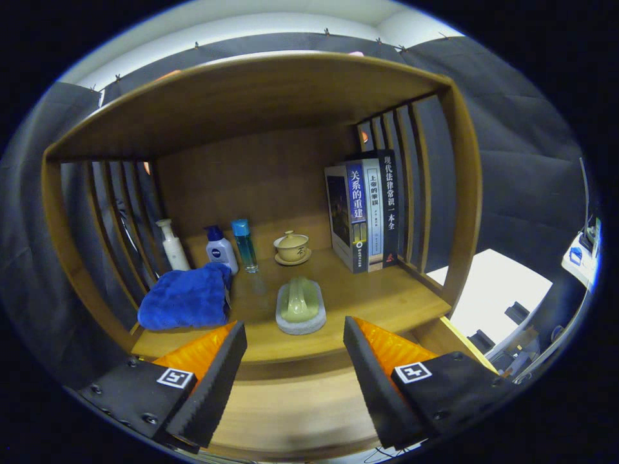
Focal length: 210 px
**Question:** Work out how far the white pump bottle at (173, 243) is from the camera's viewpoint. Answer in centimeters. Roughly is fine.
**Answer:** 42 cm

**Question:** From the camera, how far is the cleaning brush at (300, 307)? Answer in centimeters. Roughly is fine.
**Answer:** 28 cm

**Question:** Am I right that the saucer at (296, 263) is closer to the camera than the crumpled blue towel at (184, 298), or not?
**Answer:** no

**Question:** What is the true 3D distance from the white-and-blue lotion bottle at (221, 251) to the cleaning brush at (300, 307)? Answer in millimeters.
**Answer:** 269 mm

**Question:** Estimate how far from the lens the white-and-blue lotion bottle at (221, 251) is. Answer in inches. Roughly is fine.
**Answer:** 18 in

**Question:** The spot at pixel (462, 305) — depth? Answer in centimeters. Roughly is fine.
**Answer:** 43 cm

